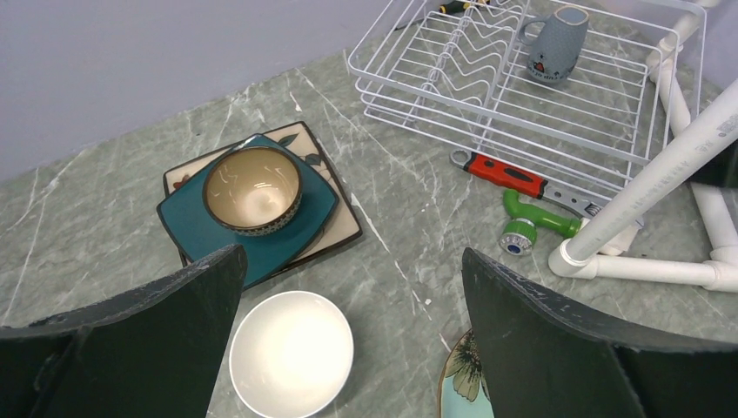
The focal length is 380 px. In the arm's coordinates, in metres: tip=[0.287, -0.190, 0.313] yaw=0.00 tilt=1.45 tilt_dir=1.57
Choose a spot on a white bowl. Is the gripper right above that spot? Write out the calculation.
White bowl: pixel (291, 359)
Spot straight below the gripper: (366, 375)
Offset right in the image ≈ -0.077 m
Offset up in the image ≈ 0.011 m
Image right, in the arm's axes = (cos(yaw), sin(yaw)) = (cos(0.00), sin(0.00)) = (1.000, 0.000)
Image up, in the arm's axes = (-sin(yaw), cos(yaw)) = (0.000, 1.000)
Move = offset right × image right + offset up × image up = -0.077 × (1.000, 0.000) + 0.011 × (0.000, 1.000) = (-0.077, 0.011) m
Target = tip + move = (0.287, -0.190) + (-0.077, 0.011) = (0.210, -0.179) m
Distance to move = √((-0.077)² + 0.011²) = 0.078 m
Lined up (within 0.02 m)? 0.078 ≥ 0.02, so no
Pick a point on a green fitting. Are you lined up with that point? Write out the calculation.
Green fitting: pixel (521, 211)
Spot straight below the gripper: (366, 375)
Offset right in the image ≈ 0.193 m
Offset up in the image ≈ 0.187 m
Image right, in the arm's axes = (cos(yaw), sin(yaw)) = (cos(0.00), sin(0.00)) = (1.000, 0.000)
Image up, in the arm's axes = (-sin(yaw), cos(yaw)) = (0.000, 1.000)
Move = offset right × image right + offset up × image up = 0.193 × (1.000, 0.000) + 0.187 × (0.000, 1.000) = (0.193, 0.187) m
Target = tip + move = (0.287, -0.190) + (0.193, 0.187) = (0.480, -0.003) m
Distance to move = √(0.193² + 0.187²) = 0.269 m
Lined up (within 0.02 m)? 0.269 ≥ 0.02, so no
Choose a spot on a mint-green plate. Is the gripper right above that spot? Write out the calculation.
Mint-green plate: pixel (462, 385)
Spot straight below the gripper: (366, 375)
Offset right in the image ≈ 0.099 m
Offset up in the image ≈ -0.011 m
Image right, in the arm's axes = (cos(yaw), sin(yaw)) = (cos(0.00), sin(0.00)) = (1.000, 0.000)
Image up, in the arm's axes = (-sin(yaw), cos(yaw)) = (0.000, 1.000)
Move = offset right × image right + offset up × image up = 0.099 × (1.000, 0.000) + (-0.011) × (0.000, 1.000) = (0.099, -0.011) m
Target = tip + move = (0.287, -0.190) + (0.099, -0.011) = (0.386, -0.201) m
Distance to move = √(0.099² + (-0.011)²) = 0.100 m
Lined up (within 0.02 m)? 0.100 ≥ 0.02, so no
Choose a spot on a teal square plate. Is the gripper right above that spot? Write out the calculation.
Teal square plate: pixel (198, 235)
Spot straight below the gripper: (366, 375)
Offset right in the image ≈ -0.202 m
Offset up in the image ≈ 0.146 m
Image right, in the arm's axes = (cos(yaw), sin(yaw)) = (cos(0.00), sin(0.00)) = (1.000, 0.000)
Image up, in the arm's axes = (-sin(yaw), cos(yaw)) = (0.000, 1.000)
Move = offset right × image right + offset up × image up = -0.202 × (1.000, 0.000) + 0.146 × (0.000, 1.000) = (-0.202, 0.146) m
Target = tip + move = (0.287, -0.190) + (-0.202, 0.146) = (0.085, -0.044) m
Distance to move = √((-0.202)² + 0.146²) = 0.249 m
Lined up (within 0.02 m)? 0.249 ≥ 0.02, so no
